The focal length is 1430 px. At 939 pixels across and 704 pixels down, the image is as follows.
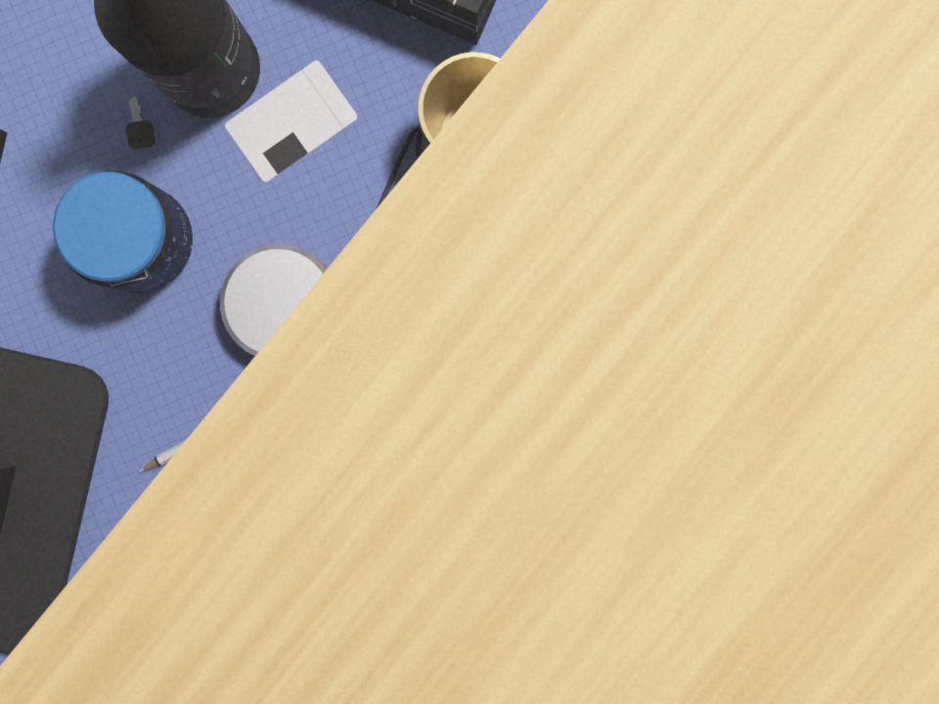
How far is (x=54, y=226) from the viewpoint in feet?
3.178

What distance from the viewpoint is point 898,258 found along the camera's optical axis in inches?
15.22

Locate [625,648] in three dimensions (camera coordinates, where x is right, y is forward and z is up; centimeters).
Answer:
(4.2, 38.5, -8.0)

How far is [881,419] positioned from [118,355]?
2.548 ft

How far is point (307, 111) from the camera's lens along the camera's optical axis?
1068mm

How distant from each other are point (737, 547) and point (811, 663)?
0.037 metres

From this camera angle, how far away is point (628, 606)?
0.385 m

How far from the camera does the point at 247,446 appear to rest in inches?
15.19

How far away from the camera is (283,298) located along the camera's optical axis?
3.385 feet

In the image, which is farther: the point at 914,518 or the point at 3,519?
the point at 3,519

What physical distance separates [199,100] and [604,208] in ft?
2.195

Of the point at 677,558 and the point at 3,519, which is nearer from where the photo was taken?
the point at 677,558

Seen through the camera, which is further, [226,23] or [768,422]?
[226,23]

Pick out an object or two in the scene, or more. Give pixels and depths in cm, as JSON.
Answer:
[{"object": "card", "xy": [290, 120], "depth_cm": 106.8}, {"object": "jar", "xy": [122, 232], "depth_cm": 96.8}]

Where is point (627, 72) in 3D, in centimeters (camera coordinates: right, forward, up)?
(4.3, 38.7, 7.6)

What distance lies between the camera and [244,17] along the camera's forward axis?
1070 millimetres

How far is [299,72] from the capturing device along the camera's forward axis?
1069 mm

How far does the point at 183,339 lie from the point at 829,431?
29.50 inches
